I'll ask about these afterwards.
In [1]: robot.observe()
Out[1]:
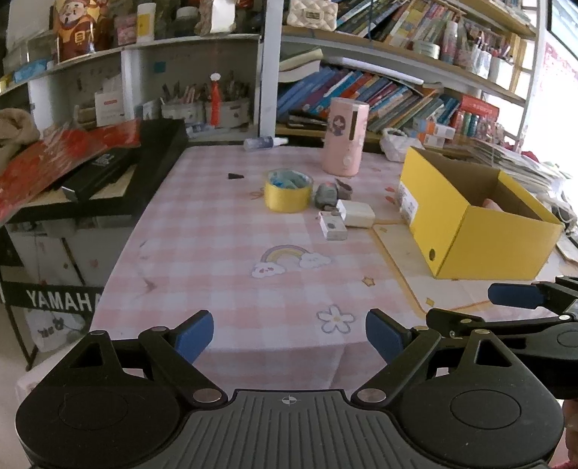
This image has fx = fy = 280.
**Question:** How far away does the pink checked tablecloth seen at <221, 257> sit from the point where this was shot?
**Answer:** 351 millimetres

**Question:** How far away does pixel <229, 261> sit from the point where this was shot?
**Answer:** 346 millimetres

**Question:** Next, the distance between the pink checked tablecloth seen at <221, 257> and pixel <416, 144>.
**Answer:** 654 millimetres

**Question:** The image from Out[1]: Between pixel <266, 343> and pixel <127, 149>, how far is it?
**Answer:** 495 millimetres

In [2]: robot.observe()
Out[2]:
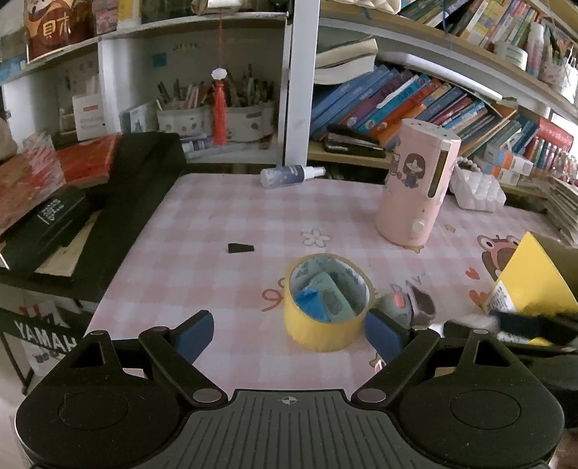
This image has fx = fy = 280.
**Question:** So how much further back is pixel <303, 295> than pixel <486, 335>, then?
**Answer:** 171 millimetres

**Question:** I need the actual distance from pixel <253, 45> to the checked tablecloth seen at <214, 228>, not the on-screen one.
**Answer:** 521 millimetres

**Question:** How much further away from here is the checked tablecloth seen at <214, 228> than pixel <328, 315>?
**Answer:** 136 millimetres

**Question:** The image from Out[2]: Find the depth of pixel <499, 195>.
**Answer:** 463 millimetres

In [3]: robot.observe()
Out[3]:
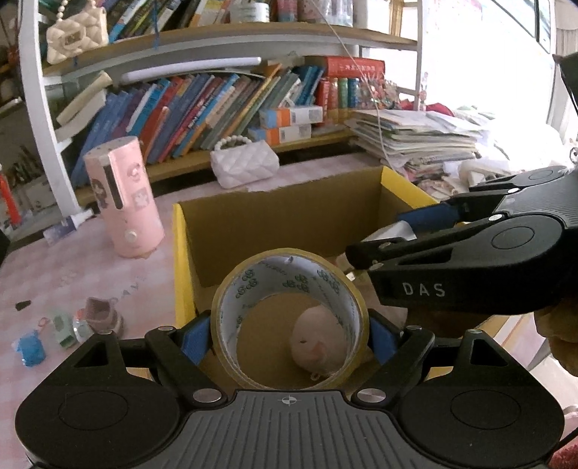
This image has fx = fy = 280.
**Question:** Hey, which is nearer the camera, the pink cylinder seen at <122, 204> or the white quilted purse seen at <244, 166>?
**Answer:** The pink cylinder

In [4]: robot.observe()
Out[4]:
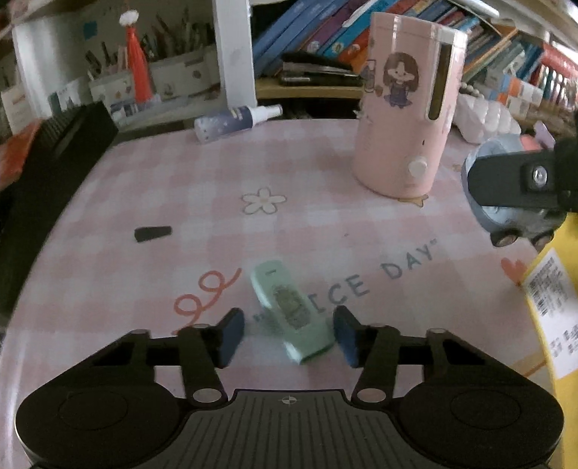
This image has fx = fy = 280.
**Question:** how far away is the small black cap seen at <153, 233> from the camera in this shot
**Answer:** 218 millimetres

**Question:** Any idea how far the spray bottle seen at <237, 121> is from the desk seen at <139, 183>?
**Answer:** 141 millimetres

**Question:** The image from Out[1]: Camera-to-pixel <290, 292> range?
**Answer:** 311 millimetres

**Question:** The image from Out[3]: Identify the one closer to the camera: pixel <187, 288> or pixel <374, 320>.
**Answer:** Pixel <374, 320>

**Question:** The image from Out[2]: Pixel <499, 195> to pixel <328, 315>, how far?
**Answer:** 491 millimetres

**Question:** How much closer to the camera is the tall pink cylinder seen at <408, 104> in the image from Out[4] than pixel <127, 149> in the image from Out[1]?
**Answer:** 319 millimetres

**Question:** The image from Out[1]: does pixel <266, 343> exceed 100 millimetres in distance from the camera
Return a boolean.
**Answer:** True

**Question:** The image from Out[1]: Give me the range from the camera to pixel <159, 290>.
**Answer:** 296 millimetres

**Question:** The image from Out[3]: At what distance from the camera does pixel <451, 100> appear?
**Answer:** 1173 millimetres

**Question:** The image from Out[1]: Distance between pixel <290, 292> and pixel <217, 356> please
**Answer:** 109 millimetres

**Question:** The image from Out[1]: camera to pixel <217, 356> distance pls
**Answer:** 244 millimetres

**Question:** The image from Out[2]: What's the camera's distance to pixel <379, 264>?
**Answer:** 338 millimetres

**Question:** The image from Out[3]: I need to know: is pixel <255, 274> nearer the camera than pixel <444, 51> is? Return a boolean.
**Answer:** True

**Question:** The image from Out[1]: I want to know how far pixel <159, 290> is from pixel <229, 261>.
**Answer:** 94 millimetres

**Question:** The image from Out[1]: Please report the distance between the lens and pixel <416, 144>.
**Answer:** 724 millimetres

